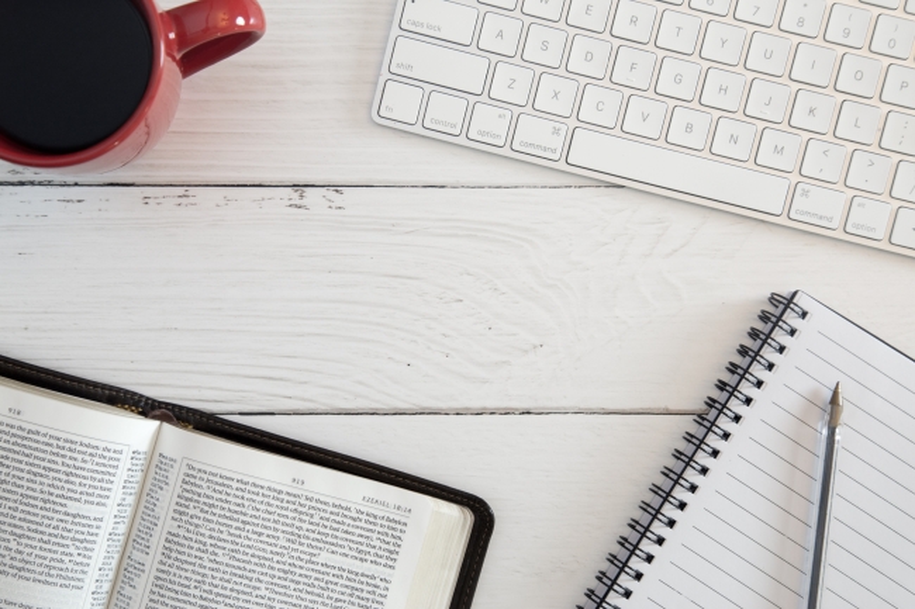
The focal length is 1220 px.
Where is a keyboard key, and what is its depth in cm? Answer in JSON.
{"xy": [677, 170], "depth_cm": 50.9}
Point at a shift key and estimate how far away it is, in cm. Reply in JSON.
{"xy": [439, 65], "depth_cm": 50.4}
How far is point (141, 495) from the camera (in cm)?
51.2
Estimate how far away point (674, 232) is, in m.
0.521
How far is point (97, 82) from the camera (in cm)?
44.9
